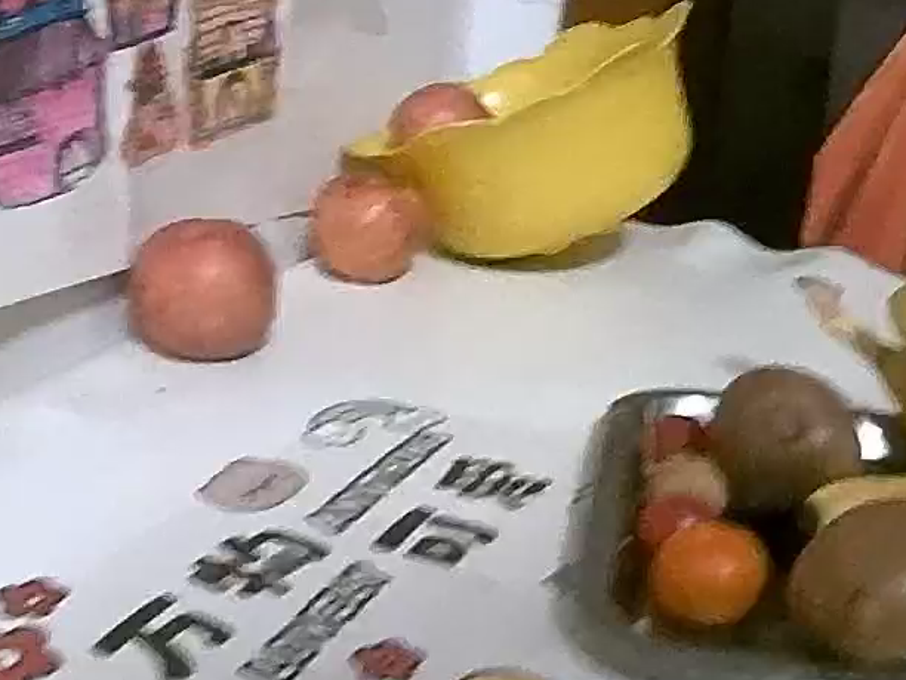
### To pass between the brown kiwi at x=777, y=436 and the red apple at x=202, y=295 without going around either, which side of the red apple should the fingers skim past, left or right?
right

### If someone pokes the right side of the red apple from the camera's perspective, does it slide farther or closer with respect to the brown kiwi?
farther

